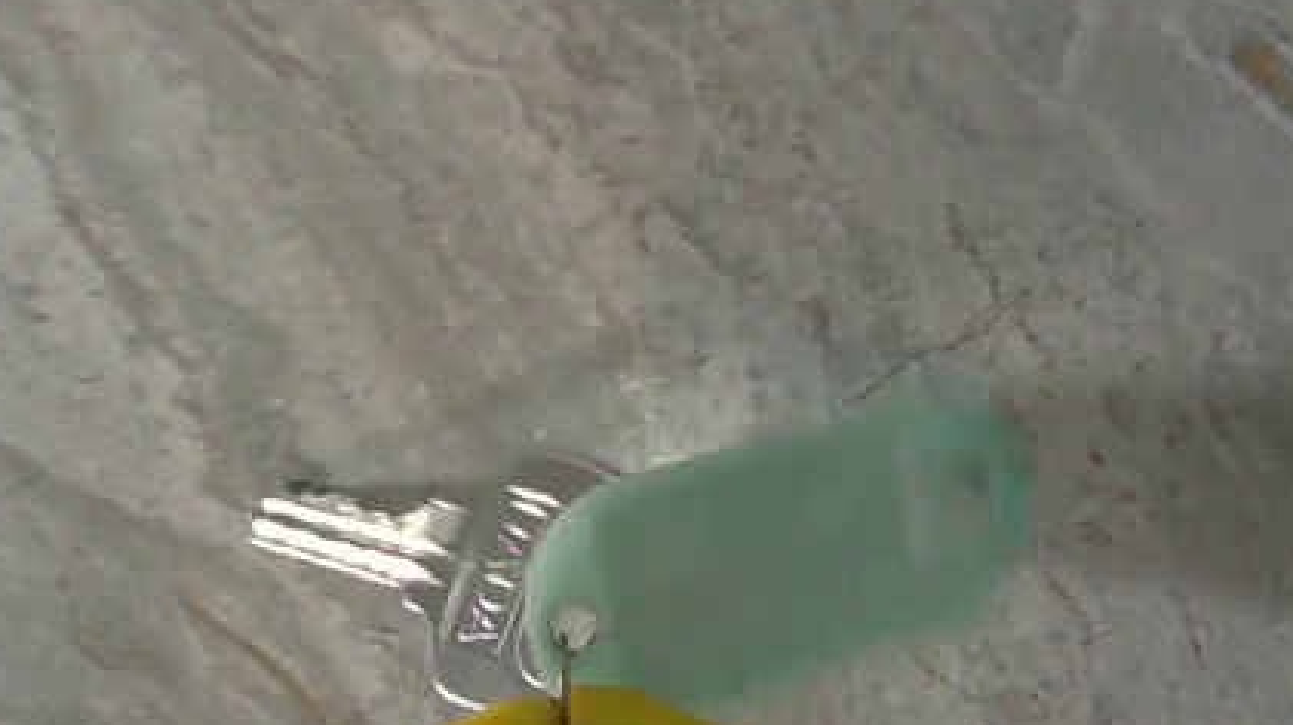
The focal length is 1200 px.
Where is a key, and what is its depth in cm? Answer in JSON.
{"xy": [440, 545], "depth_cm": 13.5}
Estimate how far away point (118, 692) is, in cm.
16.2
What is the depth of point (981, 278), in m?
0.105
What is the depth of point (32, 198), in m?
0.127
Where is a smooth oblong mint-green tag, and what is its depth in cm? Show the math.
Location: (741, 569)
Edge pixels: (525, 635), (1028, 483)
Span in the image = √((1028 - 525)² + (635 - 483)²) = 525 px
Actual span ≈ 5.4 cm
Depth = focal length × actual span / span in the image = 1200 × 5.4 / 525 = 12.3 cm
